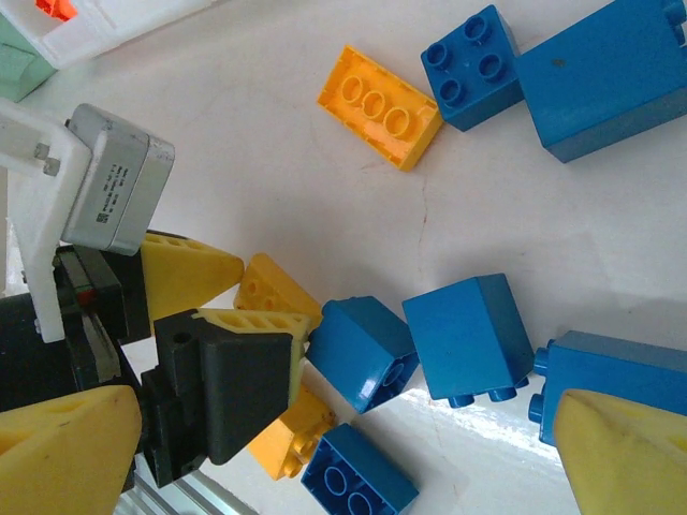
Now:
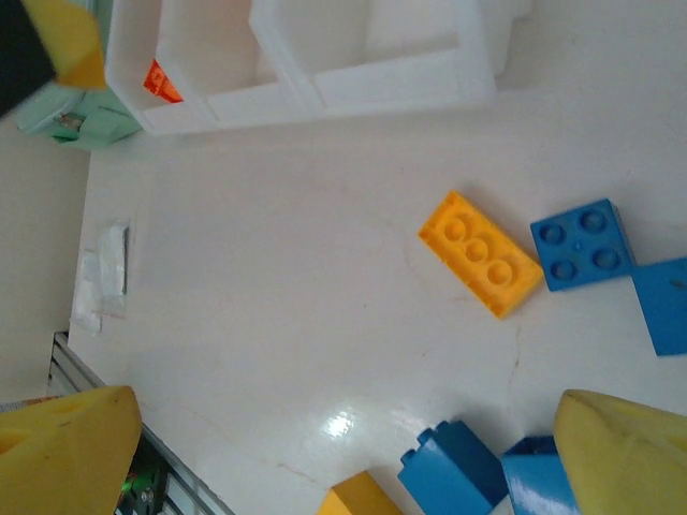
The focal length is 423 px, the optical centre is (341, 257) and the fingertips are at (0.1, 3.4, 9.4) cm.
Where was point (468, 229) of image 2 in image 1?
[364, 82]
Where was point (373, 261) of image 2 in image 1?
[281, 149]
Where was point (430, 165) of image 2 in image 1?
[328, 31]
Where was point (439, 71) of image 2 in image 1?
out of view
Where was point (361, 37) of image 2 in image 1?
out of view
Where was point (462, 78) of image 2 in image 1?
out of view
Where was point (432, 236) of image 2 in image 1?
[332, 100]
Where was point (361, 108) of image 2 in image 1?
out of view
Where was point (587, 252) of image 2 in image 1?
[474, 66]
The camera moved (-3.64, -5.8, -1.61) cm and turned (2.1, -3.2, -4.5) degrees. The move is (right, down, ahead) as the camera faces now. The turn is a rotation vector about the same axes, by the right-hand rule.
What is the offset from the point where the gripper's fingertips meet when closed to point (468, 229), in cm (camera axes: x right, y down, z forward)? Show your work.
In image 1: (364, 82)
Lens distortion: small
With the camera's turn undone = (364, 82) rotated by (-2.1, 3.2, 4.5) degrees = (400, 102)
Disparity in y = 102 - 229 = -127 px
Pixels from centre = 102 - 257 = -155 px
Depth = (focal length × move down - pixels from centre × move ahead) / disparity = (423 × (-5.8) - (-155) × (-1.61)) / (-127) = (-2453.4 - 249.55) / (-127) = -2702.95 / (-127) = 21.3 cm
Right of the camera = (x - centre x) × depth / focal length = (468 - 341) × 21.3 / 423 = 6.4 cm
Down from the camera = (y - centre y) × depth / focal length = (229 - 257) × 21.3 / 423 = -1.4 cm
From the fingertips = (right, down, depth) - fingertips = (6.4, -1.4, 21.3) - (0.1, 3.4, 9.4) = (6.3, -4.8, 11.9) cm
Between the fingers? no
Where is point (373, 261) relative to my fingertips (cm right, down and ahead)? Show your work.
In image 1: (281, 149)
Lens distortion: small
With the camera's turn undone = (281, 149) rotated by (-2.1, 3.2, 4.5) degrees = (313, 163)
Disparity in y = 163 - 261 = -98 px
Pixels from centre = 163 - 257 = -94 px
Depth = (focal length × move down - pixels from centre × move ahead) / disparity = (423 × (-5.8) - (-94) × (-1.61)) / (-98) = (-2453.4 - 151.34) / (-98) = -2604.74 / (-98) = 26.6 cm
Right of the camera = (x - centre x) × depth / focal length = (373 - 341) × 26.6 / 423 = 2.0 cm
Down from the camera = (y - centre y) × depth / focal length = (261 - 257) × 26.6 / 423 = 0.3 cm
From the fingertips = (right, down, depth) - fingertips = (2.0, 0.3, 26.6) - (0.1, 3.4, 9.4) = (1.9, -3.1, 17.2) cm
Between the fingers? no
